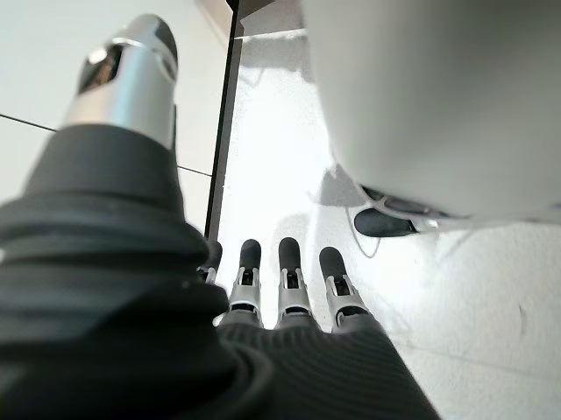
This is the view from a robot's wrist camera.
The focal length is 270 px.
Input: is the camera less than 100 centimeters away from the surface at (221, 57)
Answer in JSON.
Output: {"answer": true}
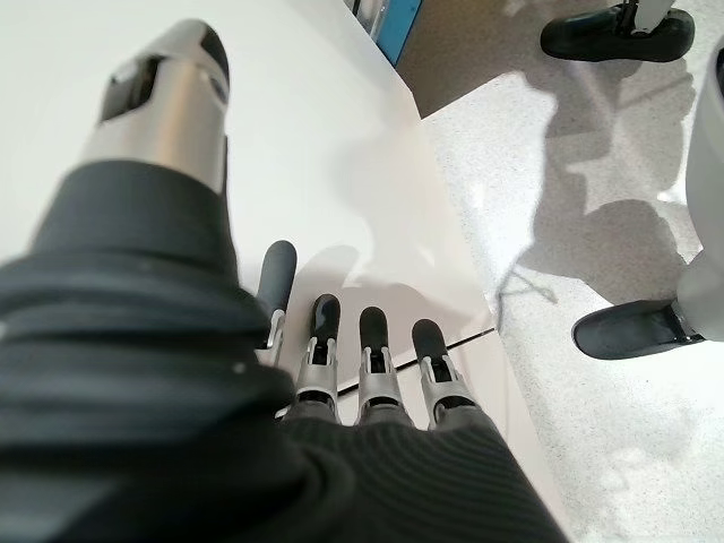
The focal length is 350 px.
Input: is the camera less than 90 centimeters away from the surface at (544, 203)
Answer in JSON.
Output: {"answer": true}
